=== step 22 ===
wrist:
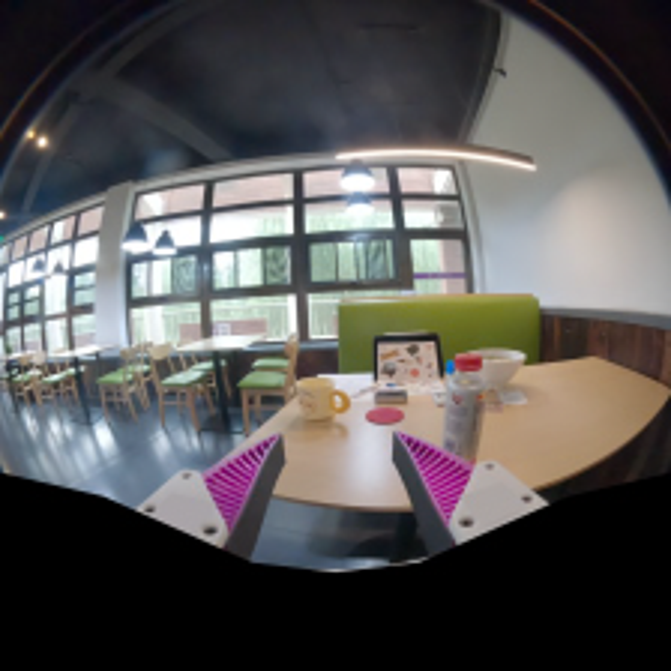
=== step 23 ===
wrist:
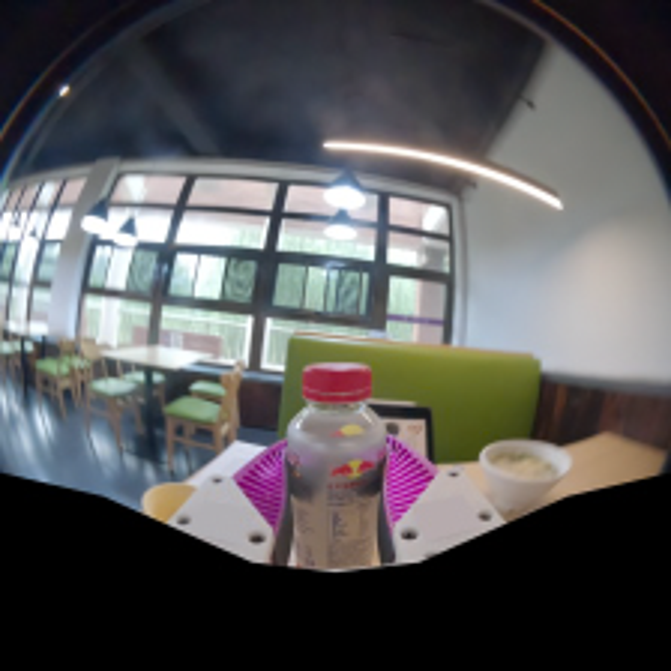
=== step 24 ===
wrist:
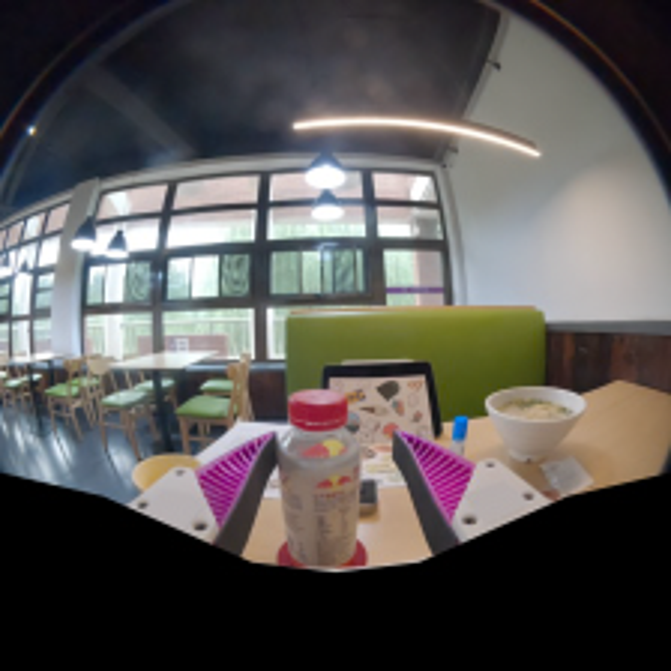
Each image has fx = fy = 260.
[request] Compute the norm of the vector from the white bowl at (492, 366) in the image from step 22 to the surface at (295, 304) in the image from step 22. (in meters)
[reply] 2.95 metres
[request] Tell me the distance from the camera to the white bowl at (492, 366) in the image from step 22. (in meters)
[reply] 0.61 metres
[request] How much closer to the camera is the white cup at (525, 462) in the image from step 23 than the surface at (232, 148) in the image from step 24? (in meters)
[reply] 2.12 metres
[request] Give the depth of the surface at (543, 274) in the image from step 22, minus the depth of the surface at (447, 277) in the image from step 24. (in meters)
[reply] -1.49 metres
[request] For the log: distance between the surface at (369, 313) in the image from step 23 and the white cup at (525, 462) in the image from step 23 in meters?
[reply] 2.67 metres
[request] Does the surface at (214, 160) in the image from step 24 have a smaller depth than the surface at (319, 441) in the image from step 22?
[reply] no
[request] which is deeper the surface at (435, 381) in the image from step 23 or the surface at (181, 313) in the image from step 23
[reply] the surface at (181, 313) in the image from step 23
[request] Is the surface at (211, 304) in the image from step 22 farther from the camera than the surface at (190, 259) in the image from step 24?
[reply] yes
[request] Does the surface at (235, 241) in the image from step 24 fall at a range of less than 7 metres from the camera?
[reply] yes
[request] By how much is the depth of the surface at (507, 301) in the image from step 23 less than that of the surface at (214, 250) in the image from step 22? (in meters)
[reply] 1.35 metres
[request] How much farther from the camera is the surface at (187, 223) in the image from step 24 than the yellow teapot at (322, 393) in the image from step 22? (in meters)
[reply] 2.11 metres
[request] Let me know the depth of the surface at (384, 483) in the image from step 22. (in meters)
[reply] 0.34 metres
